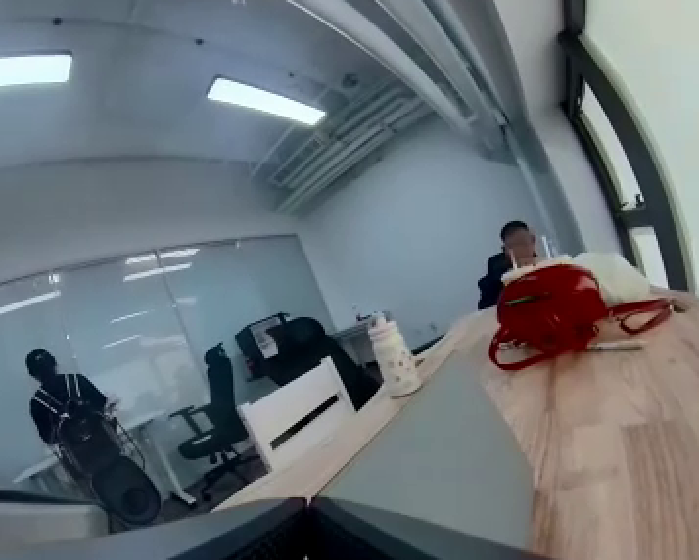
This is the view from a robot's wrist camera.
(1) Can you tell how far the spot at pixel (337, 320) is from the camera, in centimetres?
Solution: about 449.2 centimetres
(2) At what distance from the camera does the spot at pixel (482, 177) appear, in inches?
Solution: about 125.2 inches
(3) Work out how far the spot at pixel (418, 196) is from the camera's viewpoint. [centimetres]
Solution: about 362.1 centimetres
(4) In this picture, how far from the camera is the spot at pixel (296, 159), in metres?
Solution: about 3.800 metres
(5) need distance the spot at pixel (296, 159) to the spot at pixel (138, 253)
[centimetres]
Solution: about 224.7 centimetres
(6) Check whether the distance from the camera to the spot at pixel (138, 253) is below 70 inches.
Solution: nope
